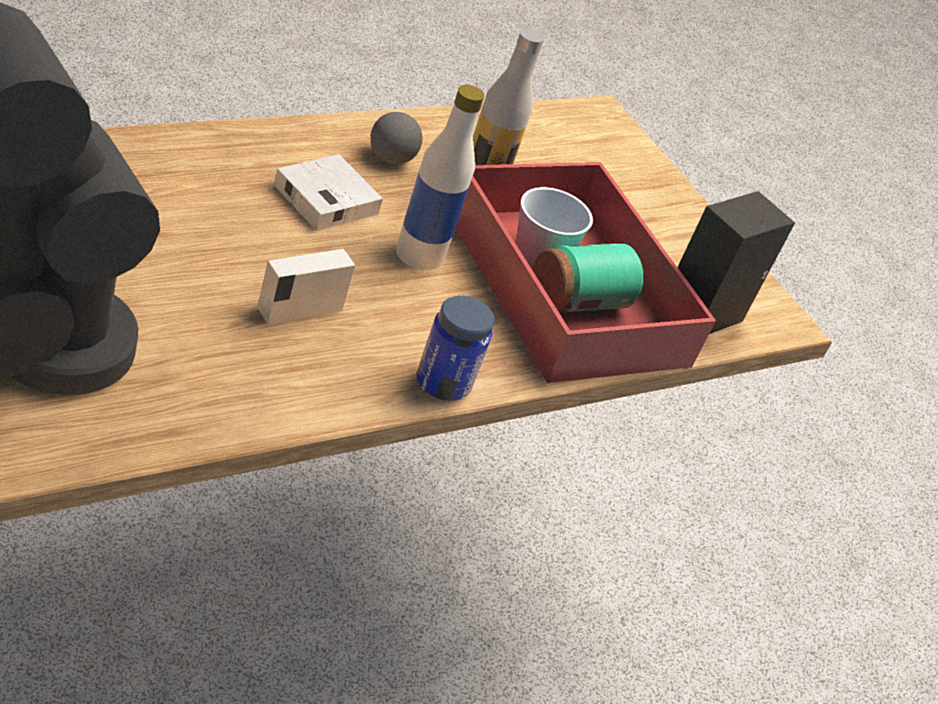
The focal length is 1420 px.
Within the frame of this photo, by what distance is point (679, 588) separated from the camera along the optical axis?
238.7 centimetres

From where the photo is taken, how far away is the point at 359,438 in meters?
1.460

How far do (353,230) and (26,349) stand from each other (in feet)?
1.569

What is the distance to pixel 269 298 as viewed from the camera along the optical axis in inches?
59.77

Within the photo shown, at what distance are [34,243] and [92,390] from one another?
0.180m

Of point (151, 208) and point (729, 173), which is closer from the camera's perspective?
point (151, 208)

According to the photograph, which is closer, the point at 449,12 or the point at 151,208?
the point at 151,208

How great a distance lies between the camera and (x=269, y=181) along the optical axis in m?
1.723

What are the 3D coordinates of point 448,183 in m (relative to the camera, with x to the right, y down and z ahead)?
(-0.023, -0.189, 1.595)

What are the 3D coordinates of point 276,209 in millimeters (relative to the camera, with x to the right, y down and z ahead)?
(-229, -169, 1686)

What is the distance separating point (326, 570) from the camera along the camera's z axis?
221.2 cm

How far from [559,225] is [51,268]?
0.670 meters

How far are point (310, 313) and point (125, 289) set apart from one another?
0.199 m

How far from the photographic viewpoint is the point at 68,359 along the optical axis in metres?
1.369

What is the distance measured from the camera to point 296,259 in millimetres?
1519

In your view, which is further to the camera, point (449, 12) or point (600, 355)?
point (449, 12)

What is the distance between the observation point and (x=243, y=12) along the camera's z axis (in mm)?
3361
